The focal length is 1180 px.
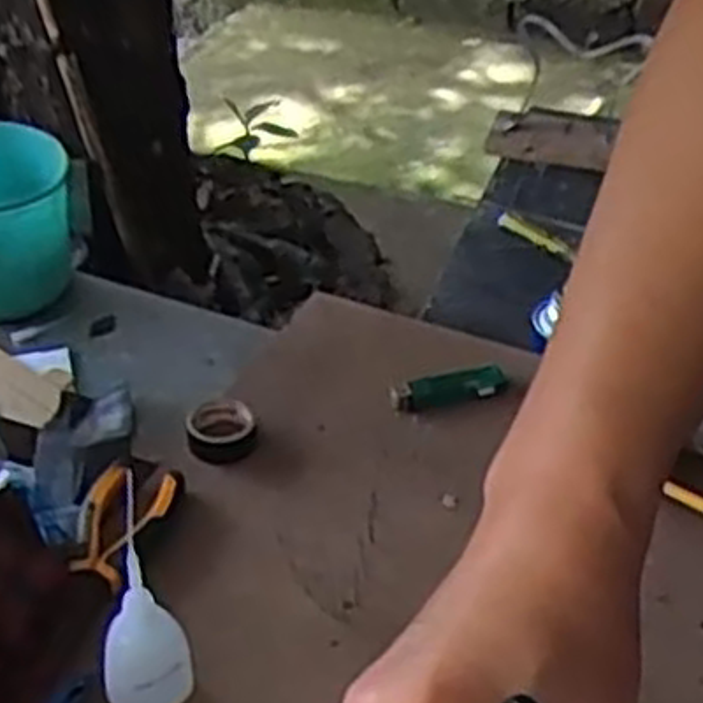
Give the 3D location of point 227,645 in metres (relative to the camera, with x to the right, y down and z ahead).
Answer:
(-0.067, 0.159, 0.629)

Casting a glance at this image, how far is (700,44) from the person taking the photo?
15.72 inches

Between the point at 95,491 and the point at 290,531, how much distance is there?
0.387 ft

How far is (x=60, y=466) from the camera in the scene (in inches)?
28.67

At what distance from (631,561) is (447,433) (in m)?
0.417

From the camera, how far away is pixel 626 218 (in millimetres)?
389

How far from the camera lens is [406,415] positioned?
785 millimetres

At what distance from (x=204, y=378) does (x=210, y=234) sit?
127.3 centimetres

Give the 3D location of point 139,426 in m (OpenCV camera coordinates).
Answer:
(-0.142, 0.050, 0.793)

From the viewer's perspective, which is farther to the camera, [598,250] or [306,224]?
[306,224]

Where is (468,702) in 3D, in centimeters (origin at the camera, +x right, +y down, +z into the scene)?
(3.2, 9.5, 31.5)

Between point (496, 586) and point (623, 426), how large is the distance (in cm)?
6.4

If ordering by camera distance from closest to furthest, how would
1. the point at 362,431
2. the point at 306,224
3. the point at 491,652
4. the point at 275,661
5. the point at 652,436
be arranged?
the point at 491,652 < the point at 652,436 < the point at 275,661 < the point at 362,431 < the point at 306,224

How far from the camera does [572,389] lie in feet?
1.211

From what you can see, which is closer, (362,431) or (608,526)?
(608,526)

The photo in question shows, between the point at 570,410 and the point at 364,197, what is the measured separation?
6.994 feet

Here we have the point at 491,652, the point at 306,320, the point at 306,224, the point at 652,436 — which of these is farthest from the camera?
the point at 306,224

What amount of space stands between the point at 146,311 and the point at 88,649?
1.126ft

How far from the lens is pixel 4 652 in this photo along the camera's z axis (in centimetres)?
60.3

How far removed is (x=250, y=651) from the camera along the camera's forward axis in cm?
63.0

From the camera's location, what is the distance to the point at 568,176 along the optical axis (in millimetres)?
1454

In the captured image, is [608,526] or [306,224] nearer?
[608,526]

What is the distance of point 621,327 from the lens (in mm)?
371
